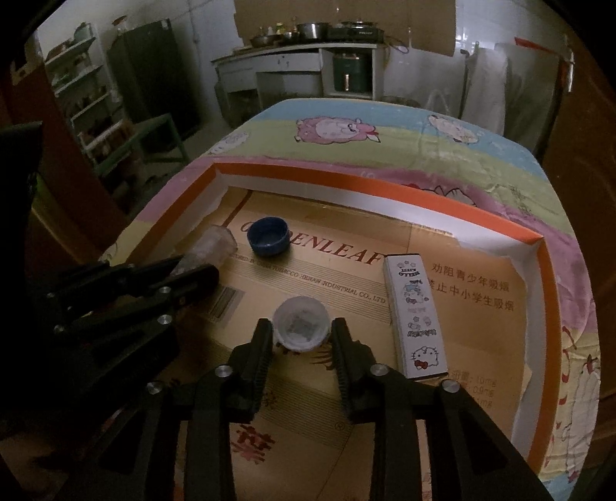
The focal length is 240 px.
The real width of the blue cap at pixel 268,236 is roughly three centimetres.
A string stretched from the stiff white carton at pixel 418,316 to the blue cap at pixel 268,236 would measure eleven centimetres.
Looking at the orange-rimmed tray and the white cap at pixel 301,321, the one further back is the orange-rimmed tray.
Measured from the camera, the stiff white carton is eleven centimetres away.
